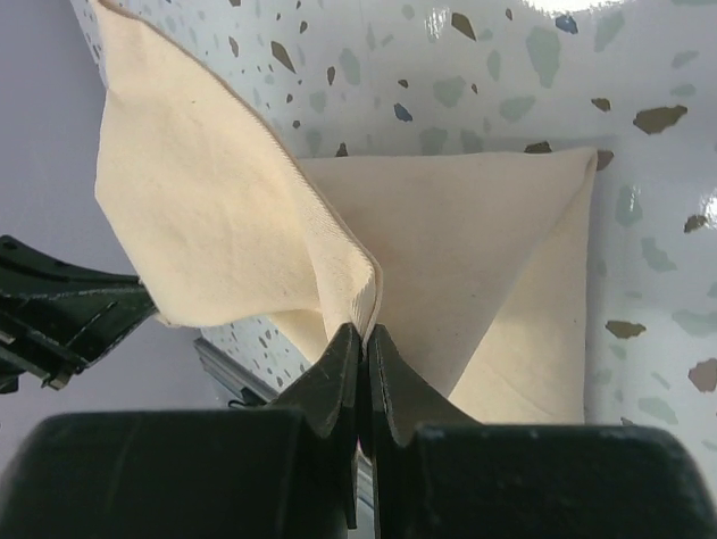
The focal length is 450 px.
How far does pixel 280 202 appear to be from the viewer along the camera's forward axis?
0.563 ft

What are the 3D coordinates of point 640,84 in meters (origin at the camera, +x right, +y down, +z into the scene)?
(0.116, -0.076, 0.181)

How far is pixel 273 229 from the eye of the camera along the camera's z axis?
18.1 centimetres

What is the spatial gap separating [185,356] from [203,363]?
0.129ft

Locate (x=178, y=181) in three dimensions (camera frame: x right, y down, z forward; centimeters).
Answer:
(-8.5, -4.2, 21.4)

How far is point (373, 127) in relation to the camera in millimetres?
304

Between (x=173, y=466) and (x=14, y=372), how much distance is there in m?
0.39

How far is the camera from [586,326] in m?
0.25

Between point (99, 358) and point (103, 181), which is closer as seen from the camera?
point (103, 181)

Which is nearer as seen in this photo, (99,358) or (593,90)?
(593,90)

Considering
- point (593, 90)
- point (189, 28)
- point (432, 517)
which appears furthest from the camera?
point (189, 28)

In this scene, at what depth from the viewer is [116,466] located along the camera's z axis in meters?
0.03

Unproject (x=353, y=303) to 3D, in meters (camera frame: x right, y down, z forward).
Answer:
(-0.001, 0.010, 0.137)

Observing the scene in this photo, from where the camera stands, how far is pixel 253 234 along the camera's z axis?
0.622 feet

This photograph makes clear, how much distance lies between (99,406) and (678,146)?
3.048ft

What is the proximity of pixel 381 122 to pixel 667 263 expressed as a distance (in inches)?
7.29

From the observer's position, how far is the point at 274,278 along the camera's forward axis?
188 mm

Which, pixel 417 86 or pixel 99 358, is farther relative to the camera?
pixel 99 358

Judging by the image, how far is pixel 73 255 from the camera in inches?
28.94

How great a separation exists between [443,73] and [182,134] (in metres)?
0.14

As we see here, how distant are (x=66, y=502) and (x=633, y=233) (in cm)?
23.5

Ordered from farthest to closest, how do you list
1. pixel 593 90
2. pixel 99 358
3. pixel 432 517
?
1. pixel 99 358
2. pixel 593 90
3. pixel 432 517

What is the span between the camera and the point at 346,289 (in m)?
0.14
